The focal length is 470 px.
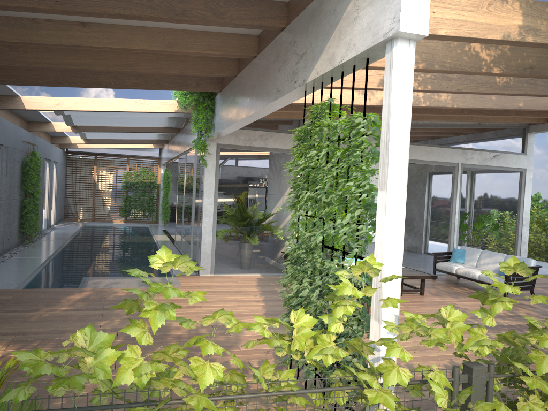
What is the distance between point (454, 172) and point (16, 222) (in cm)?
1085

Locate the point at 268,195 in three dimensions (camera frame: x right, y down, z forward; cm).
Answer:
(-11, -21, 986)

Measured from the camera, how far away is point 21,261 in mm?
10057

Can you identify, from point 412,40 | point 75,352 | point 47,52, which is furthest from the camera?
point 47,52

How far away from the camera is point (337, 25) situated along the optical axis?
3.55m

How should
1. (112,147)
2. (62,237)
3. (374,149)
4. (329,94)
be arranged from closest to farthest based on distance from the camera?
1. (374,149)
2. (329,94)
3. (62,237)
4. (112,147)

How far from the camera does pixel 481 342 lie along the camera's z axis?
2485mm

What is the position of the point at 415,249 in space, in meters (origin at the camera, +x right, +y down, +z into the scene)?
(3.27, 1.02, 10.95)

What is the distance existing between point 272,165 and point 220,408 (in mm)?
7975

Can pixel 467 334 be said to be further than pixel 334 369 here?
Yes

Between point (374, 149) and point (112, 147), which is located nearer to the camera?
point (374, 149)

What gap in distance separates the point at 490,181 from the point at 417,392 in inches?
407

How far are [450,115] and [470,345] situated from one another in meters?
7.78

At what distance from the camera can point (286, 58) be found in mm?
4699

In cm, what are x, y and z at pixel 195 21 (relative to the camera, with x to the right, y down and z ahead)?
(-76, -177, 458)

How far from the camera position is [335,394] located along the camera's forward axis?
222 centimetres

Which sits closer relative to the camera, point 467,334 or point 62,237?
point 467,334

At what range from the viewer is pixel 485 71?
18.5 feet

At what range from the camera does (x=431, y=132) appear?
1095 cm

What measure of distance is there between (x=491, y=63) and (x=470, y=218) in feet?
21.0

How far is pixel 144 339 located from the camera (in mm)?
1881

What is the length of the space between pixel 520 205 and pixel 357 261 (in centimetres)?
1093

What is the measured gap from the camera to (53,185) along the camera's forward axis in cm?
1838
